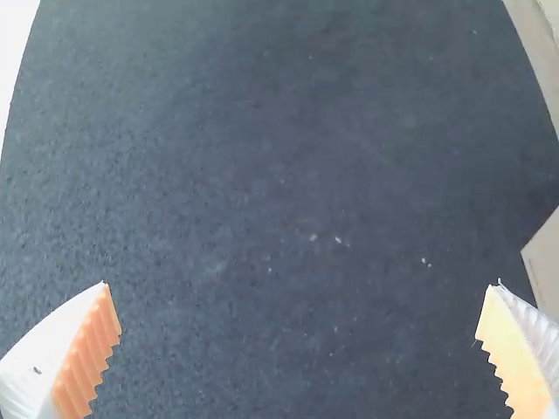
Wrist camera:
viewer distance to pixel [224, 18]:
16.8 in.
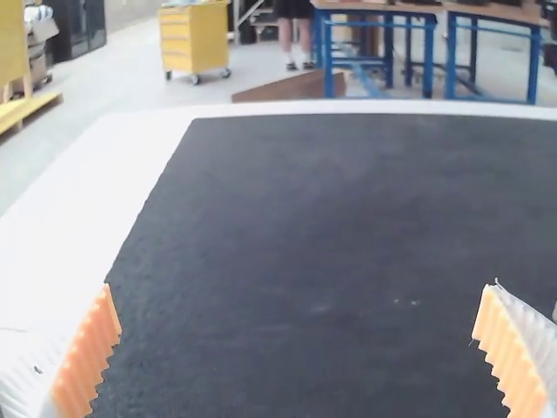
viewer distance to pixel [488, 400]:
12.3 in.
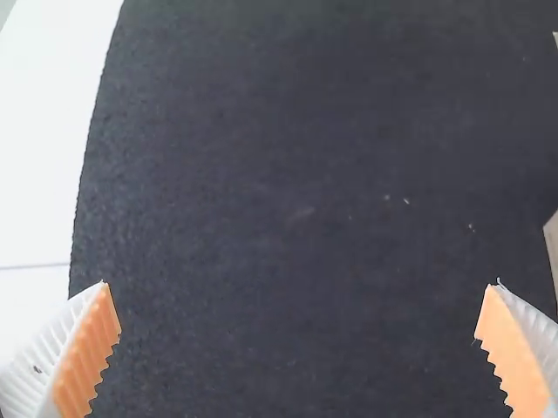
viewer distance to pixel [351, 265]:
14.9 in.
